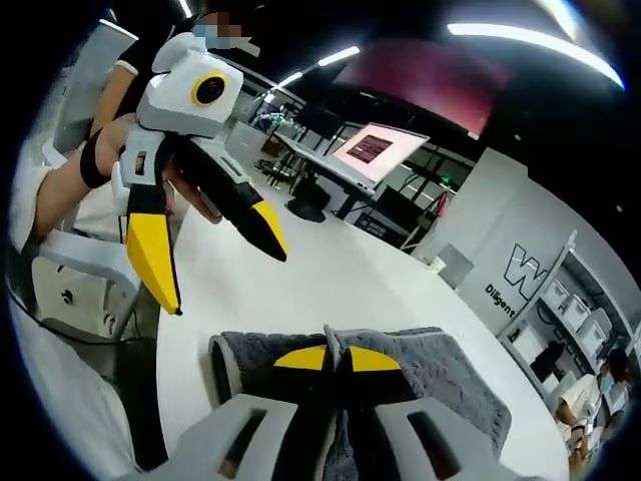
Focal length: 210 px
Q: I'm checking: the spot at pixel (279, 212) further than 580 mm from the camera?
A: no
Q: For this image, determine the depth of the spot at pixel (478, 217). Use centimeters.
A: The depth is 216.0 cm.
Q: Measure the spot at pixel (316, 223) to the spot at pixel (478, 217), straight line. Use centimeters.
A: Close to 252.3 cm.
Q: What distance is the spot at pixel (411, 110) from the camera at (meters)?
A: Somewhere near 0.505 m.
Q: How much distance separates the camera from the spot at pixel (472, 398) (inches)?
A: 7.1 in from the camera.
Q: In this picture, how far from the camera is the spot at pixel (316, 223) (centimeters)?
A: Around 48.0 cm.
